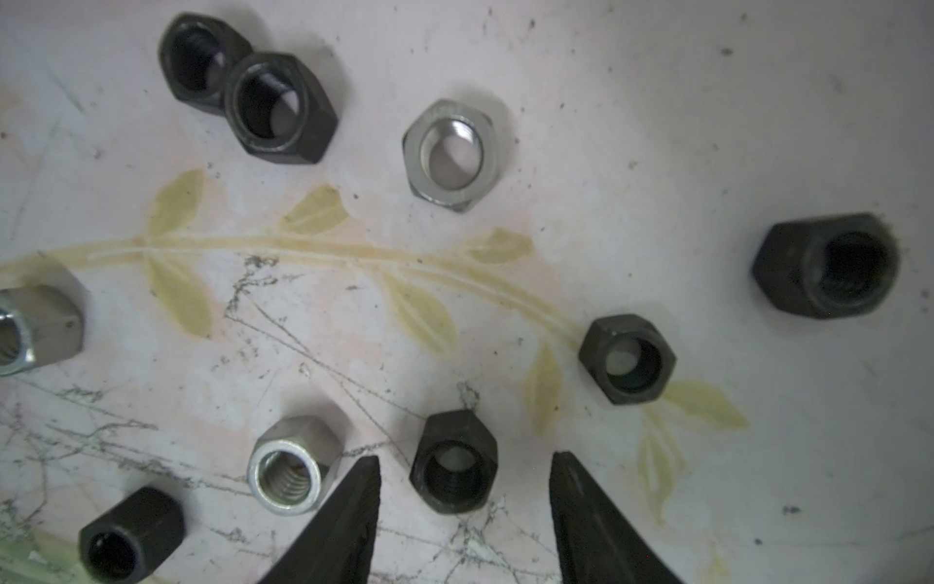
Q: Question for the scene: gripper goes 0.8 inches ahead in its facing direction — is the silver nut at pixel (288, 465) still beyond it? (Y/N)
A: N
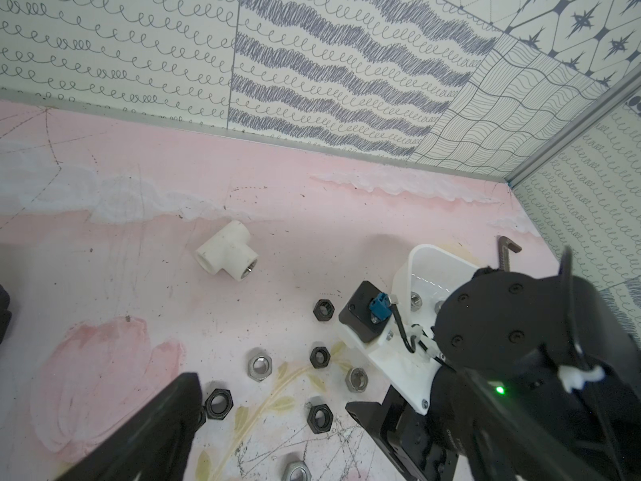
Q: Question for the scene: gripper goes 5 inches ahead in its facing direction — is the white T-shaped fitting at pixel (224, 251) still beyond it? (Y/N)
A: Y
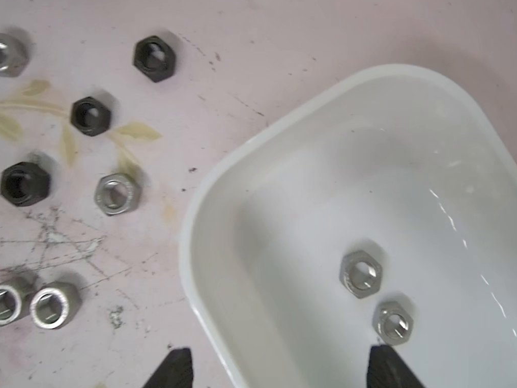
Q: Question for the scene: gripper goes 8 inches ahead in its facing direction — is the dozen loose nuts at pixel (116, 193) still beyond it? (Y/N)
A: N
